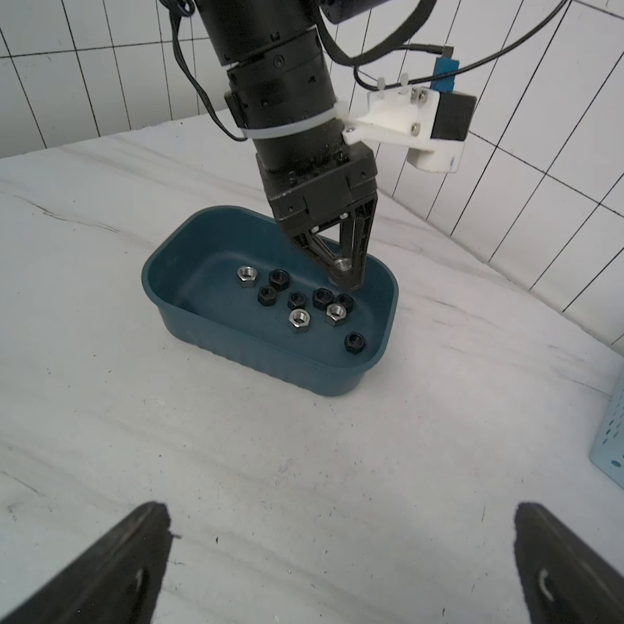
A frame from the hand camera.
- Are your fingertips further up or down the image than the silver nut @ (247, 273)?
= Down.
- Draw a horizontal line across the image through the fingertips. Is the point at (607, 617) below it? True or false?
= True.
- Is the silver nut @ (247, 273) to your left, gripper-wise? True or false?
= True.
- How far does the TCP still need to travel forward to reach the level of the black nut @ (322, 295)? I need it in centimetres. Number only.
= 35.1
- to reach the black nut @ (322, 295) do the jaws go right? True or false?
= False.
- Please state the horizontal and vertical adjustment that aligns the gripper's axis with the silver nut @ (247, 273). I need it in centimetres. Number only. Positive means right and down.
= -12.1, 6.3
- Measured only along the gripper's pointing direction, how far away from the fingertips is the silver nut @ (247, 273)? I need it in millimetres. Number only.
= 359
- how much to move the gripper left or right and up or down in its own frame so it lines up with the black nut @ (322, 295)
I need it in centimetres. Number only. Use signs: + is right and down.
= -2.9, 8.8
